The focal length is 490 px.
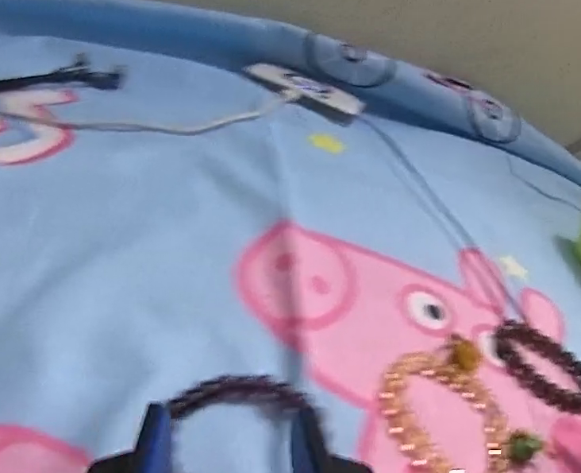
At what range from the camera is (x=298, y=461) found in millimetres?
103

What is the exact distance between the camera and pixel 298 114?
0.367 metres

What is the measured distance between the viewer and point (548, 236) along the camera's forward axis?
0.381 metres

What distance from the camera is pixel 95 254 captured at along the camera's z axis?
19.2 centimetres

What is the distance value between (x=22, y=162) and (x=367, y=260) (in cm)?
18.5

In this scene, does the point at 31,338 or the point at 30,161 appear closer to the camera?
the point at 31,338

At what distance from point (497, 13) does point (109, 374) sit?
18.36 inches

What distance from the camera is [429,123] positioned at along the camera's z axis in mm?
450

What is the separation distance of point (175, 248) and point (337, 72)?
10.92 inches

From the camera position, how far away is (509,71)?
46.3cm

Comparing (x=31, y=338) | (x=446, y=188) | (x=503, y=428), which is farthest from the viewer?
(x=446, y=188)

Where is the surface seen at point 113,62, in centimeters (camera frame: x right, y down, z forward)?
(-12.8, -13.6, 33.9)

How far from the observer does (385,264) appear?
25.7cm

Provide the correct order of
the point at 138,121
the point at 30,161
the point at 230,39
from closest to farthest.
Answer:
the point at 30,161 → the point at 138,121 → the point at 230,39

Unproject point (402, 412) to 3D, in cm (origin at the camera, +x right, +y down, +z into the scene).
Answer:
(4.7, 6.9, 18.5)

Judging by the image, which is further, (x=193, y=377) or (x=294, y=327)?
(x=294, y=327)

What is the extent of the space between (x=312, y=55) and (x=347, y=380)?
12.30 inches

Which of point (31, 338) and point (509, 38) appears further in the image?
point (509, 38)

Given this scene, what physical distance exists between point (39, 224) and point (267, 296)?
10.5 cm

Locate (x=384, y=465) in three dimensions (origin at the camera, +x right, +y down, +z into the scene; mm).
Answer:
(36, 82, 163)

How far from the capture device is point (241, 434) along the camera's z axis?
0.502 feet

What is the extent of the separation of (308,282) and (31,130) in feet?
0.578

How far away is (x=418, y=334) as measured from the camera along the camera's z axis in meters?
0.224
